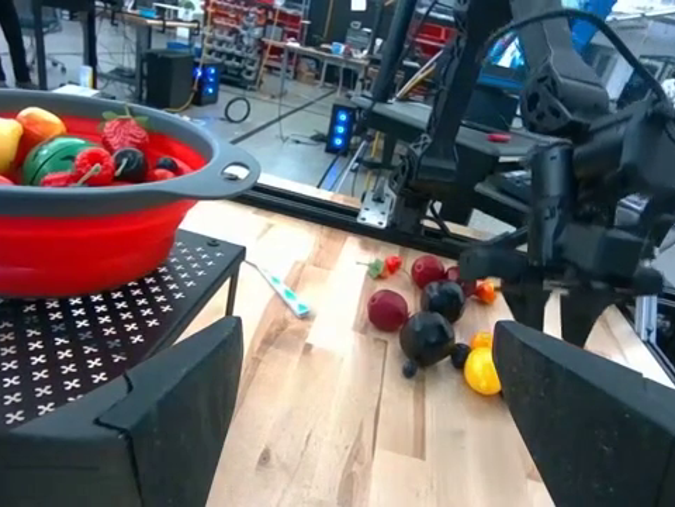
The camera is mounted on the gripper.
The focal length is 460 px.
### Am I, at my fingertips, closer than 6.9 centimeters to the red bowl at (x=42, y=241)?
no

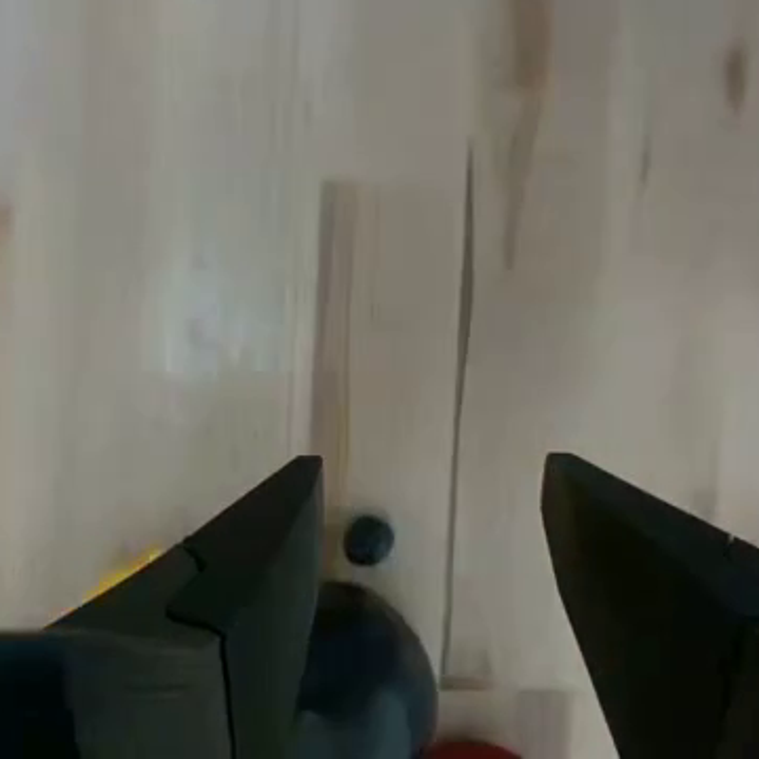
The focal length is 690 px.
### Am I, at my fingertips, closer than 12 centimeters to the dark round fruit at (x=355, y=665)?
yes

